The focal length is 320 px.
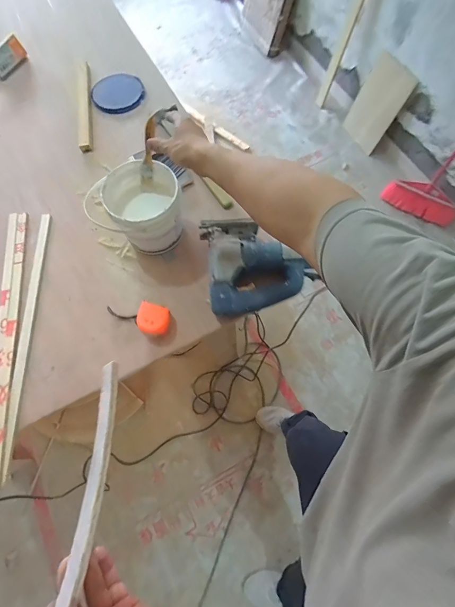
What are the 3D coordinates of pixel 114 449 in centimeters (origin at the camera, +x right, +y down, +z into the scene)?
(-44.5, 57.2, 124.7)

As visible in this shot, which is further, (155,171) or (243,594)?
(243,594)

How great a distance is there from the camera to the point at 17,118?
3.030 feet

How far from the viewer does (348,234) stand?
0.286 m

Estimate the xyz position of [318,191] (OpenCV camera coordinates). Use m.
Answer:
(0.092, -0.114, 0.322)

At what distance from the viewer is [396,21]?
1282 mm

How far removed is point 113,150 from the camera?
837 mm

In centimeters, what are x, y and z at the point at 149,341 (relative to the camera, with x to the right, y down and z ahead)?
(-16.3, 8.1, 66.5)

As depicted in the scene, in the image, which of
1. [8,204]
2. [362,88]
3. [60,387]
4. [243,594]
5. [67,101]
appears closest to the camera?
[60,387]

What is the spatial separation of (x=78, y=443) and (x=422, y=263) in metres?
1.372

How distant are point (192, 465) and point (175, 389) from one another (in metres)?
0.297

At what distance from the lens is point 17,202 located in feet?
2.639

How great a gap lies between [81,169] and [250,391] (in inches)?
39.54

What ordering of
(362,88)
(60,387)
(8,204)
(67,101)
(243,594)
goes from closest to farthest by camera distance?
(60,387) < (8,204) < (67,101) < (243,594) < (362,88)

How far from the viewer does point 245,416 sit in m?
1.302

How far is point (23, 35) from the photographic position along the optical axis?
102.9 cm

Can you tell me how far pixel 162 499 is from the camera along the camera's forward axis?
1.207 metres

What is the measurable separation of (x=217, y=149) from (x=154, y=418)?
3.700ft

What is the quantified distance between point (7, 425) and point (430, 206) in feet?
6.049

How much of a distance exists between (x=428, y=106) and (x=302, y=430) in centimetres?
145.8

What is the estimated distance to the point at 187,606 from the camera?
1.073 meters

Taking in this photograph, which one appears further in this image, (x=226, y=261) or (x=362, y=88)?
(x=362, y=88)

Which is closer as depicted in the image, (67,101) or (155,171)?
(155,171)
